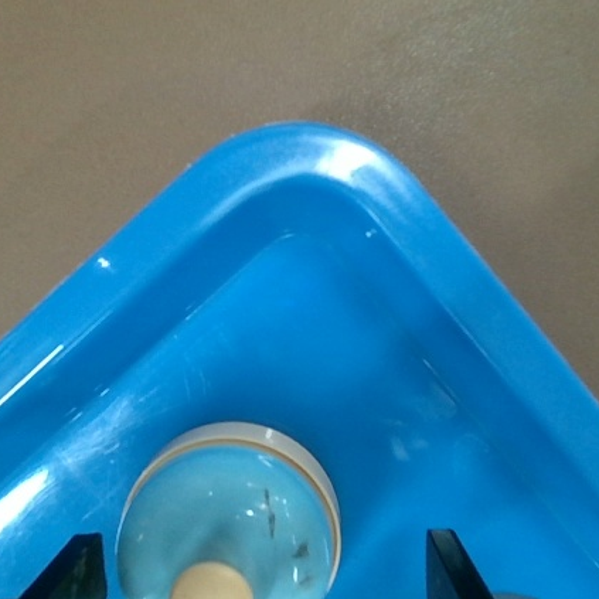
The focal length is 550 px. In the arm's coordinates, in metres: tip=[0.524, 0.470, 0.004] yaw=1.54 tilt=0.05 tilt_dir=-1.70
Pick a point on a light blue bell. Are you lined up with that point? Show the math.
Light blue bell: at (230, 535)
Where the gripper would land: (264, 541)
Gap right in the picture ≈ -0.004 m
Gap up in the picture ≈ 0.016 m
Picture right, in the arm's axes = (cos(yaw), sin(yaw)) = (cos(1.54), sin(1.54)) = (0.031, 1.000)
Picture up, in the arm's axes = (-sin(yaw), cos(yaw)) = (-1.000, 0.031)
Move = gap right · picture right + gap up · picture up = -0.004 · (0.031, 1.000) + 0.016 · (-1.000, 0.031) = (-0.016, -0.004) m
New position = tip + move = (0.524, 0.470) + (-0.016, -0.004) = (0.508, 0.466) m
Length of the move = √((-0.016)² + (-0.004)²) = 0.016 m
Lined up (within 0.02 m)? 0.016 < 0.02, so yes
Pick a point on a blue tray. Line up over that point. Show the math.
Blue tray: at (312, 184)
Where the gripper would land: (264, 541)
Gap right in the picture ≈ 0.015 m
Gap up in the picture ≈ 0.100 m
Picture right, in the arm's axes = (cos(yaw), sin(yaw)) = (cos(1.54), sin(1.54)) = (0.031, 1.000)
Picture up, in the arm's axes = (-sin(yaw), cos(yaw)) = (-1.000, 0.031)
Move = gap right · picture right + gap up · picture up = 0.015 · (0.031, 1.000) + 0.100 · (-1.000, 0.031) = (-0.100, 0.018) m
New position = tip + move = (0.524, 0.470) + (-0.100, 0.018) = (0.424, 0.488) m
Length of the move = √((-0.100)² + 0.018²) = 0.102 m
Already lined up (within 0.02 m)? 0.102 ≥ 0.02, so no
